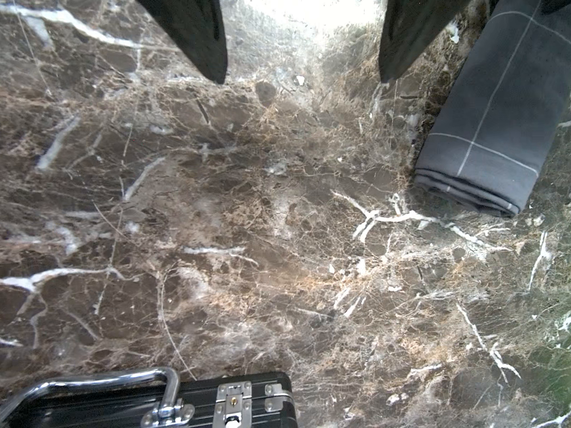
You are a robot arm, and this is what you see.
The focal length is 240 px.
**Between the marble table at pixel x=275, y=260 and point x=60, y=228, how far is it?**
16.0 cm.

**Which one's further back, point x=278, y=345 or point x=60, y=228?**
Point x=278, y=345.

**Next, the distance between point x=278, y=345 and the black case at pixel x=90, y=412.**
14.6 cm.

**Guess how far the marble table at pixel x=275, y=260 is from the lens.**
21.8 cm.

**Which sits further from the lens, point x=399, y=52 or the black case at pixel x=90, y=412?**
The black case at pixel x=90, y=412.

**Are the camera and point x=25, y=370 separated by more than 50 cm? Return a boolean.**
False

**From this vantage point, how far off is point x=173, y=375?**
21.0 cm.

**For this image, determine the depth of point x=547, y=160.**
23.6 cm.

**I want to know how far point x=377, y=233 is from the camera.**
22.6 cm.

